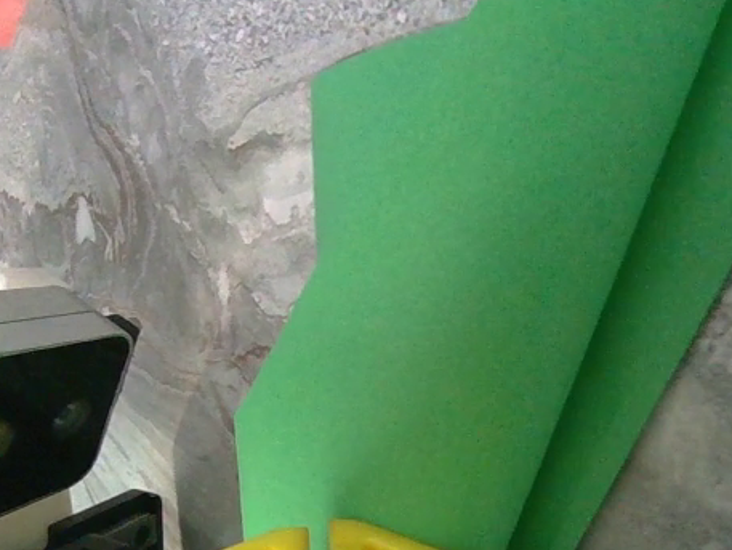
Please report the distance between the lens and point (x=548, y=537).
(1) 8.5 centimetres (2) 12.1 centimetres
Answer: 1
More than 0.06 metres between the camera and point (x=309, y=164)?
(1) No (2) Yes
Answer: 2
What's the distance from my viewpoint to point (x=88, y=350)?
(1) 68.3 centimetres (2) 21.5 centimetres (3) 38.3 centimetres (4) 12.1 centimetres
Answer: 4
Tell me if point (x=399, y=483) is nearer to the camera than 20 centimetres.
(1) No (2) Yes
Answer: 2
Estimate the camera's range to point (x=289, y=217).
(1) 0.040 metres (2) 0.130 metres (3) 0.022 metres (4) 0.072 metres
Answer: 2
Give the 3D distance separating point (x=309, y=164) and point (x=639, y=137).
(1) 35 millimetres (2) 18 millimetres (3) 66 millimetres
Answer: 3
